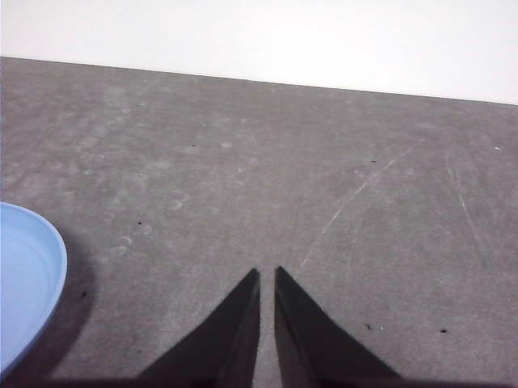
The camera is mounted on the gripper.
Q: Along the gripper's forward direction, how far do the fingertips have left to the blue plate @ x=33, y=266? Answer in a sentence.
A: In the gripper's forward direction, the gap from the tips to the blue plate @ x=33, y=266 measures 11.9 centimetres.
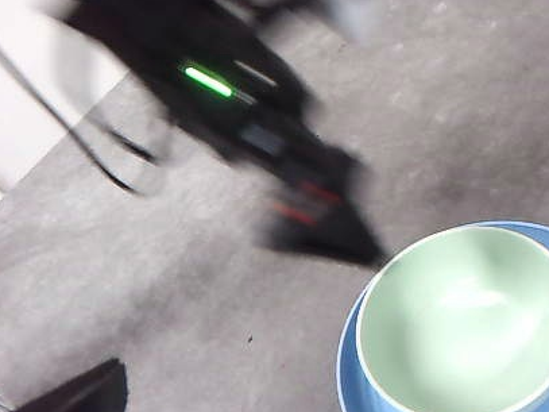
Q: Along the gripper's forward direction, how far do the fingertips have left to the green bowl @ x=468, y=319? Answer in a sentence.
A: In the gripper's forward direction, the gap from the tips to the green bowl @ x=468, y=319 measures 27.1 centimetres.
